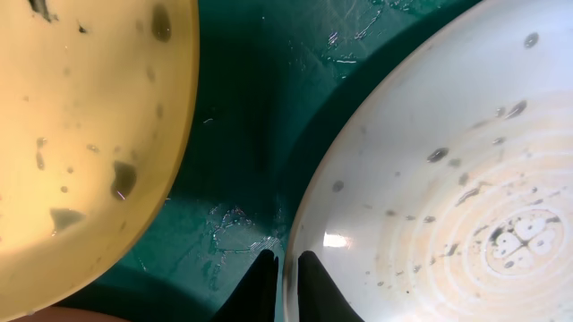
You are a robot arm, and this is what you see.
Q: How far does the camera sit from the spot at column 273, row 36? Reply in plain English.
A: The distance from the camera to the spot at column 273, row 36 is 8.4 centimetres.
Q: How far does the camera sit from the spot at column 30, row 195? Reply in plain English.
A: The distance from the camera to the spot at column 30, row 195 is 9.3 centimetres.
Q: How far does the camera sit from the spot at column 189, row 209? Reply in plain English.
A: The distance from the camera to the spot at column 189, row 209 is 10.2 centimetres.
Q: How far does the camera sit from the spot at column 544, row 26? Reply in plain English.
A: The distance from the camera to the spot at column 544, row 26 is 8.5 centimetres.
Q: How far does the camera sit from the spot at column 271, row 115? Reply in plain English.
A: The distance from the camera to the spot at column 271, row 115 is 9.3 centimetres.
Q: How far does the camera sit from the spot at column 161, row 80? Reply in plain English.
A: The distance from the camera to the spot at column 161, row 80 is 8.2 centimetres.
